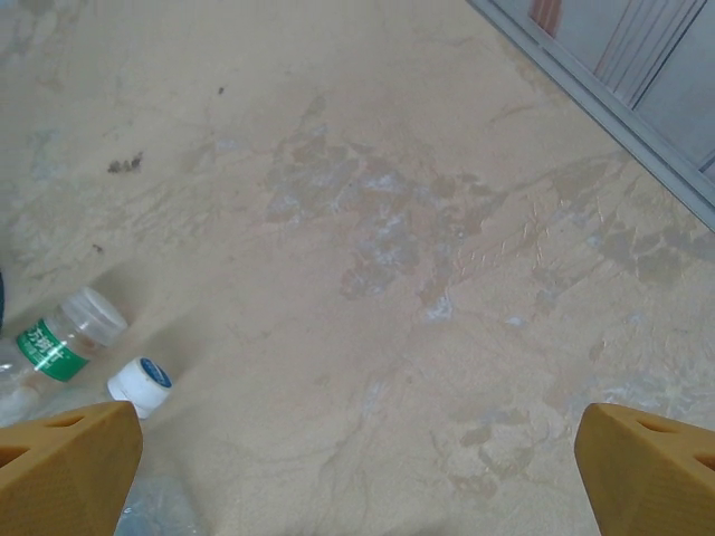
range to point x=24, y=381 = 259 millimetres
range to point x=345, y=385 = 274 millimetres
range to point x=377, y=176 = 324 millimetres
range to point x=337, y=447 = 263 millimetres
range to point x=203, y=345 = 296 millimetres
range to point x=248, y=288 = 306 millimetres
